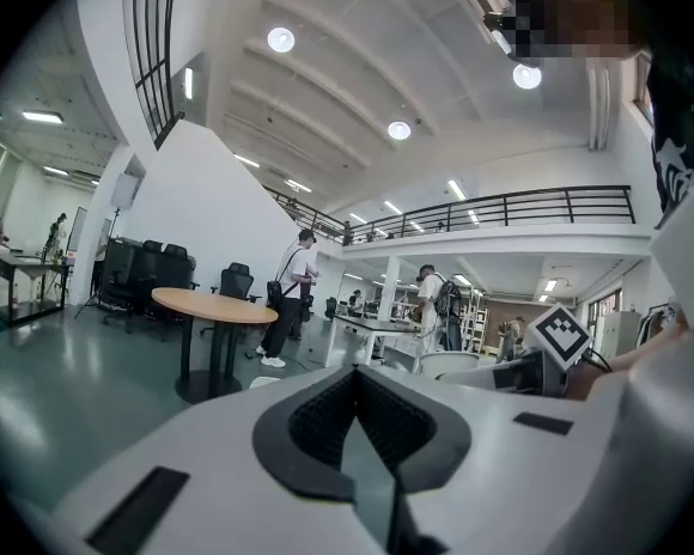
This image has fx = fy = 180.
| the point at (282,175) vs the point at (389,244) nearer camera | point at (389,244) |
| the point at (450,164) range from camera (m) | 4.00 |
| greater camera distance (the point at (379,279), the point at (443,237)) | point at (379,279) |
| farther of the point at (498,214) and the point at (286,119) | point at (286,119) |
